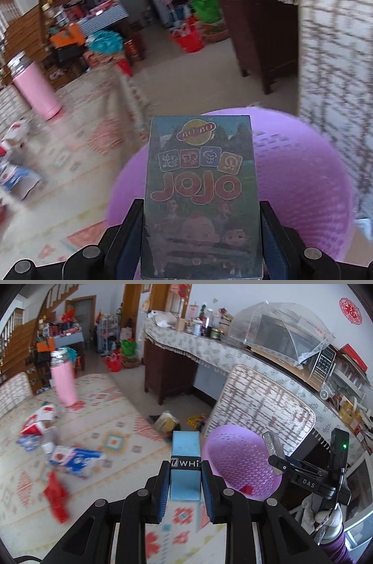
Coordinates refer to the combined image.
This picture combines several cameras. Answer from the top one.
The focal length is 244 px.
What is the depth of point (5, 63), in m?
3.113
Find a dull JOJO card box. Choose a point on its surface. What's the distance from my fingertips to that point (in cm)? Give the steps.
Where the fingertips would meet: at (201, 208), depth ≈ 12.9 cm
Dull JOJO card box: at (202, 169), depth ≈ 12.0 cm
Forward = object depth - fingertip depth = 12.0 - 12.9 = -0.9 cm
Right of the fingertips ≈ 0.0 cm
Down from the fingertips ≈ -2.3 cm
Distance = √(forward² + right² + down²) = √((-0.9)² + 0.0² + (-2.3)²) = 2.5 cm
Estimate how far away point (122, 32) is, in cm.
271.7
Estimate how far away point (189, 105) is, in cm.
179.9
